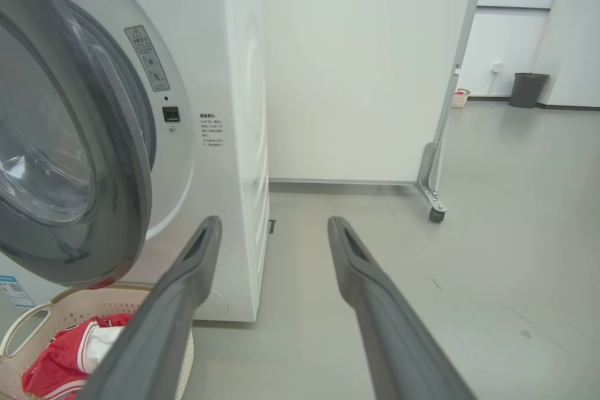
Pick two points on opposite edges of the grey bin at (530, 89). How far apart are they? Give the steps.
Physical size ≈ 25.0 cm
Edge pixels: (513, 86), (540, 92)
Size in pixels = √((540 − 513)² + (92 − 86)²) = 28 px
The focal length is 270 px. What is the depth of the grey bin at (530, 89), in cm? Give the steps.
Depth = focal length × physical size ÷ size in pixels = 270 × 25.0 ÷ 28 = 241.1 cm
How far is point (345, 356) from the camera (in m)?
0.554
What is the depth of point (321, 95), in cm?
90.6
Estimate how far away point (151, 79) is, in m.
0.360
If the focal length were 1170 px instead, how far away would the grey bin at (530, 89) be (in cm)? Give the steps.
Depth = focal length × physical size ÷ size in pixels = 1170 × 25.0 ÷ 28 = 1044.6 cm
